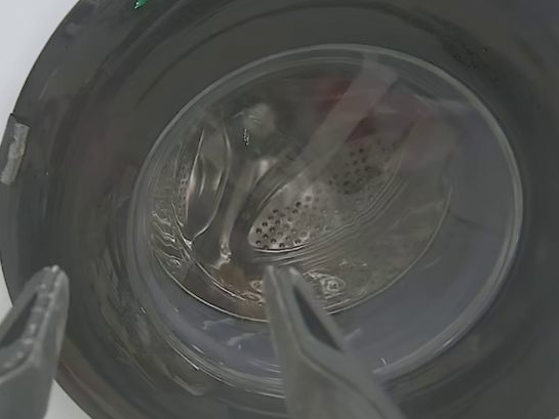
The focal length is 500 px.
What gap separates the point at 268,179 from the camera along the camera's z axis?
0.47 meters

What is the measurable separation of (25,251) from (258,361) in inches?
9.47

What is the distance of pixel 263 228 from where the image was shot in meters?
0.50

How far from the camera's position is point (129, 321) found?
1.379 feet

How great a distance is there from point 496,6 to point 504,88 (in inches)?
2.16

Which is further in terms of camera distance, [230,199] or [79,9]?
[230,199]

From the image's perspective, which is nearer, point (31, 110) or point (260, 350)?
point (31, 110)

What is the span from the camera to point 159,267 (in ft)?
1.48

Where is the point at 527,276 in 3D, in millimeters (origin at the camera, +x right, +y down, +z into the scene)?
(188, 52, 425)

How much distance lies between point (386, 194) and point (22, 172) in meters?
0.31

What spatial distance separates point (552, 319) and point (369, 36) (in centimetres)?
26.0

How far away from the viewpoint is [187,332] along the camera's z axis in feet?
1.51

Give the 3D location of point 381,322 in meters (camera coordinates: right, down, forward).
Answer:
(0.095, 0.108, 0.500)

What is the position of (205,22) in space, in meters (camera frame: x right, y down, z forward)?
(-0.047, -0.120, 0.329)

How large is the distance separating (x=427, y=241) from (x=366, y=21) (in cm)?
21.4

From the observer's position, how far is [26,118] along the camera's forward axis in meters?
0.33

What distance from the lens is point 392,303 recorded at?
501 mm

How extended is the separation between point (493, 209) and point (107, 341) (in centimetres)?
33.0

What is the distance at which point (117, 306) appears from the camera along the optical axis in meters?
0.41

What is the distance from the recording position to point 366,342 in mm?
497
